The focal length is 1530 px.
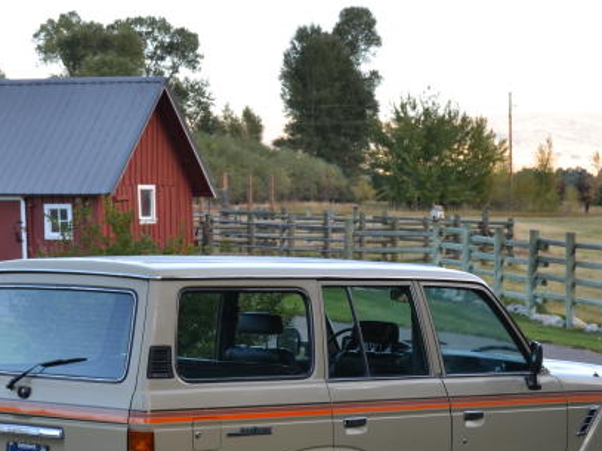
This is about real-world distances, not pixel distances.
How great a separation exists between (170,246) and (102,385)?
1576 centimetres

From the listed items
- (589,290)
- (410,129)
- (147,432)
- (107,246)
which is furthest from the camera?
(410,129)

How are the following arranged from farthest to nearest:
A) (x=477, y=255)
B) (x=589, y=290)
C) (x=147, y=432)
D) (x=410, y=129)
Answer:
(x=410, y=129) > (x=589, y=290) > (x=477, y=255) > (x=147, y=432)

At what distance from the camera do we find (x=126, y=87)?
143ft

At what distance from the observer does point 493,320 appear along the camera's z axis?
354 inches

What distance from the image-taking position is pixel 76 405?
7278 mm

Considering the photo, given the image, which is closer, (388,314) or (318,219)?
(388,314)

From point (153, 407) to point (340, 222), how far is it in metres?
42.1

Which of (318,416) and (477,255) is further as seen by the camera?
(477,255)

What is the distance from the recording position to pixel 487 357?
893 cm

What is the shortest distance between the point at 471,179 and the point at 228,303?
210ft

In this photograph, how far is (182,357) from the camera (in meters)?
7.52

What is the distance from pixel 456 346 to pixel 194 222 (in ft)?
143

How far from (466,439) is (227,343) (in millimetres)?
1498

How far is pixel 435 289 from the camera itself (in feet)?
28.8

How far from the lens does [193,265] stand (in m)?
7.78

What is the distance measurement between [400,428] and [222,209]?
4752 cm

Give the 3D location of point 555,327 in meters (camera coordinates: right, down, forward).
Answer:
(4.89, 1.96, 29.45)

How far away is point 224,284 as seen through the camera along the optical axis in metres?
7.68

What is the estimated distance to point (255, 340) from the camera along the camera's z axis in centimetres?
809

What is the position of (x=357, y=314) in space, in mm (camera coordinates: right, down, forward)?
(303, 478, 8235)

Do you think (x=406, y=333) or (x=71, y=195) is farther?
(x=71, y=195)

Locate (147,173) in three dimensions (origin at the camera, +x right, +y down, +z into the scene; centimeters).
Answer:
(-436, -146, 4340)
